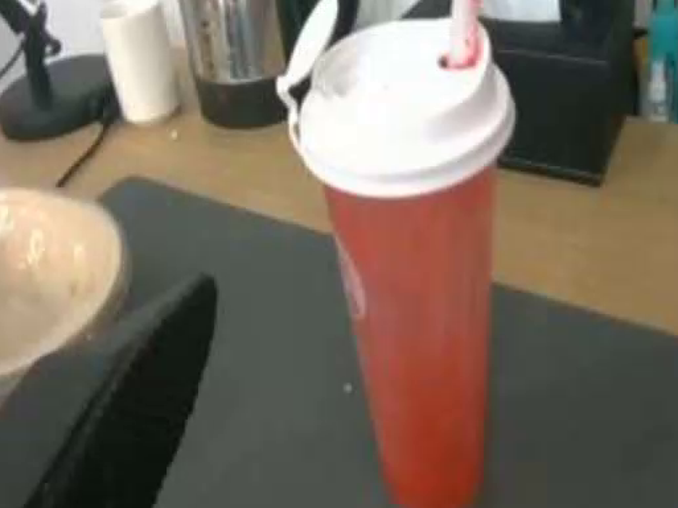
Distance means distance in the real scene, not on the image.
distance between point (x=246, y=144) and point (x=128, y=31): 0.160m.
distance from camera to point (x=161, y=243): 0.583m.
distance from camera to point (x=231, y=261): 0.548m.
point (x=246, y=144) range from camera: 0.694m.
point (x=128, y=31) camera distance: 0.714m.
